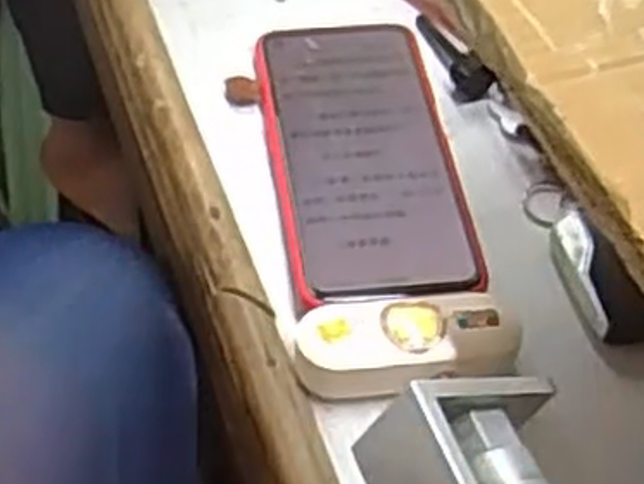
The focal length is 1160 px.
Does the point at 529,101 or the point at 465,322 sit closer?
the point at 529,101

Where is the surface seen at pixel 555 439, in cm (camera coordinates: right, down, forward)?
(9.2, 7.8, 46.1)

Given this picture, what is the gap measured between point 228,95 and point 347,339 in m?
0.159

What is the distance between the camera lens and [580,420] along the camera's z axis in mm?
460

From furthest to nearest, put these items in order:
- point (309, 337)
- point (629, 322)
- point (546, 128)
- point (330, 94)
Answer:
point (330, 94)
point (629, 322)
point (309, 337)
point (546, 128)

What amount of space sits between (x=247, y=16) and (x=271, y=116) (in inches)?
2.77

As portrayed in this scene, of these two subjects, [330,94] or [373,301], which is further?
[330,94]

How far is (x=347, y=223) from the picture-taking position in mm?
479

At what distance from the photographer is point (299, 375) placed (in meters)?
0.443

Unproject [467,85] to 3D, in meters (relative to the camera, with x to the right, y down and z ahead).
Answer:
(0.068, -0.073, 0.545)

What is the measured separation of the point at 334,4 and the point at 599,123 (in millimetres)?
250

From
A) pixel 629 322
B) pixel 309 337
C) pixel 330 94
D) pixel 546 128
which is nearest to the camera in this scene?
pixel 546 128

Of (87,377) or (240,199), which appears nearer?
(87,377)

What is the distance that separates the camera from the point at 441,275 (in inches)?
18.23

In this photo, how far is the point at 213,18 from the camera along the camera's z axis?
569mm

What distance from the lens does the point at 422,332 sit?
0.435 m

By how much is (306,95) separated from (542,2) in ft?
0.537

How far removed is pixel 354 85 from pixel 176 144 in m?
0.088

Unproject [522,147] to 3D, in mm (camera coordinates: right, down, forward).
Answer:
(92, -43, 532)

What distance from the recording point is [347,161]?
0.500m

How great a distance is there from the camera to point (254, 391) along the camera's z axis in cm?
44.1

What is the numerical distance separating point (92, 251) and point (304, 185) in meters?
0.096

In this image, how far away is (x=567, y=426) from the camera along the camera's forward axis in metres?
0.462
